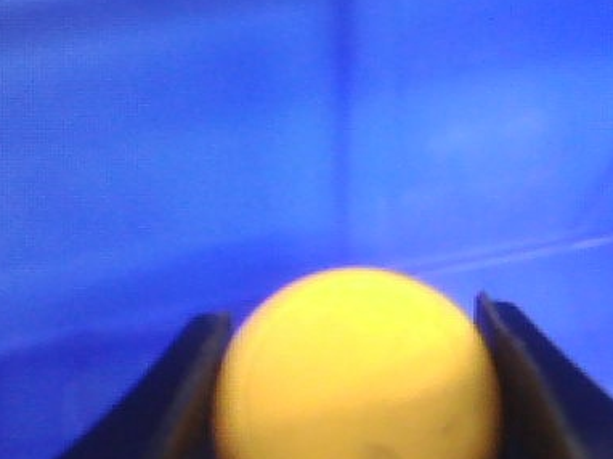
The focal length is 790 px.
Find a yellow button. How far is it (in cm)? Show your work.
Location: (360, 398)
Edges: (214, 411), (499, 411)
Size in the image = 499 - 214 = 285 px
Real size ≈ 3.4 cm
Distance from the camera = focal length · real size / size in the image = 790 · 3.4 / 285 = 9.4 cm
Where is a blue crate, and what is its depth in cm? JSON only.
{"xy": [180, 48], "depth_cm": 11.7}
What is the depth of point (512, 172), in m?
0.177
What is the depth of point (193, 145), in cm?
13.9
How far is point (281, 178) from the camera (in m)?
0.156
